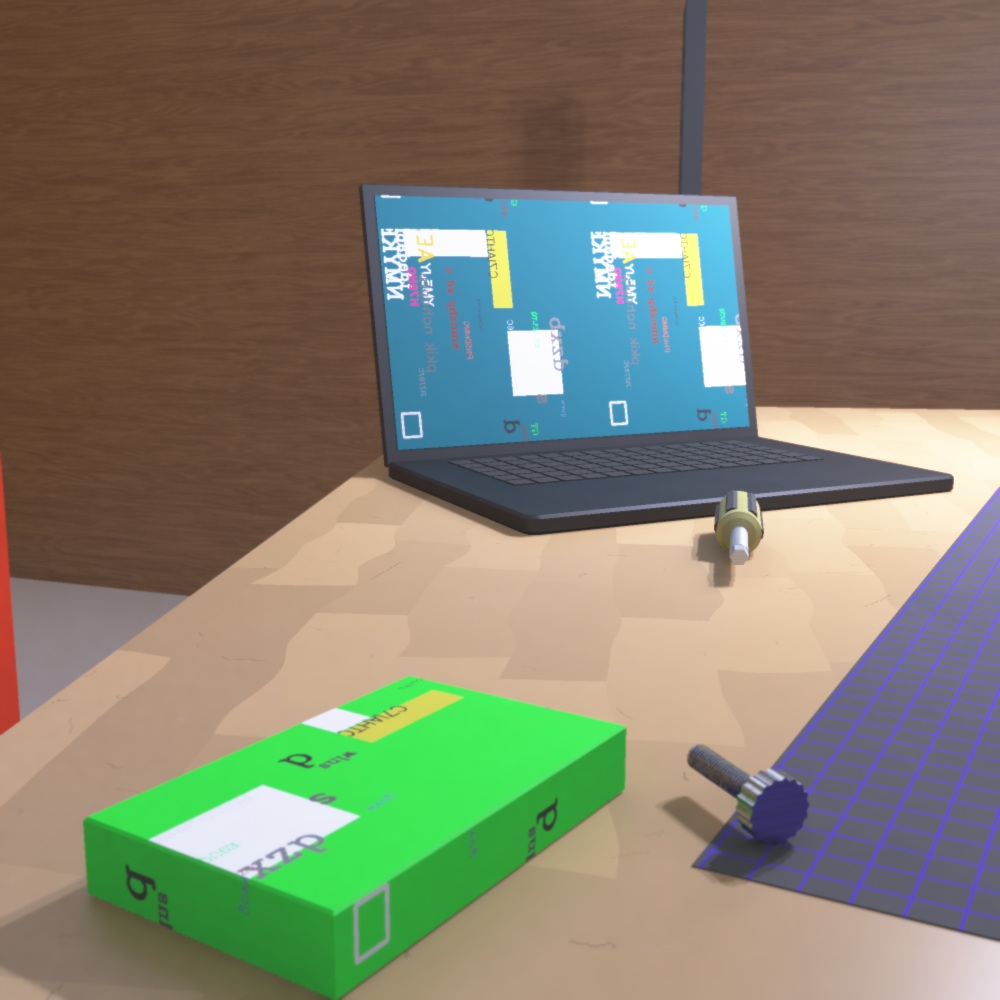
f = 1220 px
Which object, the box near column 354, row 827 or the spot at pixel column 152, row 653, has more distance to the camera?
Probably the spot at pixel column 152, row 653.
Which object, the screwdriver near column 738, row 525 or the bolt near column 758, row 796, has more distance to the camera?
Probably the screwdriver.
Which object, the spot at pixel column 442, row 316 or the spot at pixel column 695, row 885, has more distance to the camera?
Probably the spot at pixel column 442, row 316.
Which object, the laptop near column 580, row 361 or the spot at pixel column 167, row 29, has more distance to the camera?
Probably the spot at pixel column 167, row 29.
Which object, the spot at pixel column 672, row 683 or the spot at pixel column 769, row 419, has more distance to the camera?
Probably the spot at pixel column 769, row 419.
